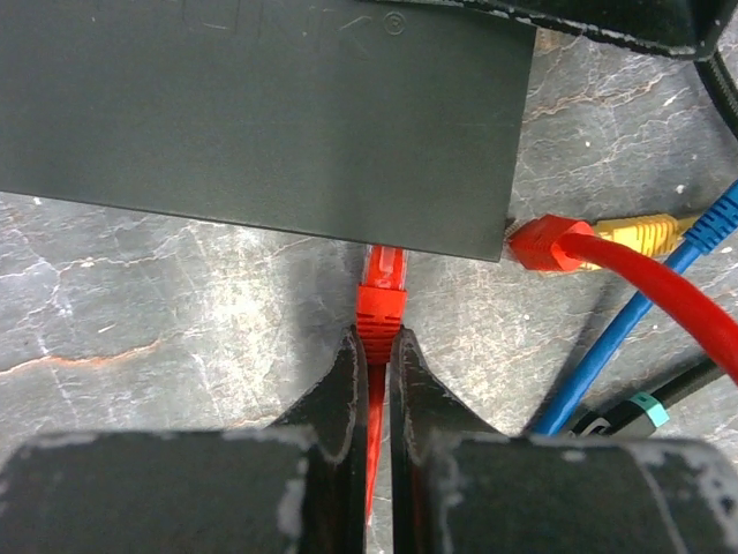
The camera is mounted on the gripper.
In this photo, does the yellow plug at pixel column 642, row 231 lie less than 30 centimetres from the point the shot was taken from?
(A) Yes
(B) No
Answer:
(A)
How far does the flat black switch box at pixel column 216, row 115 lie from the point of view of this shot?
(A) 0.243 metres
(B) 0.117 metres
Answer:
(B)
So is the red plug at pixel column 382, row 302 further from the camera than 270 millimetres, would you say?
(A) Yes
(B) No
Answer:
(B)
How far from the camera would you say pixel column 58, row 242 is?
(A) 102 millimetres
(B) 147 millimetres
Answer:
(B)
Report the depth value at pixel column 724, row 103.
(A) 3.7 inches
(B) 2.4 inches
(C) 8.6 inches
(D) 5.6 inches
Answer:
(D)
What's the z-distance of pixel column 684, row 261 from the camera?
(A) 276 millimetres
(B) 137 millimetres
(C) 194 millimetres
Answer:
(B)
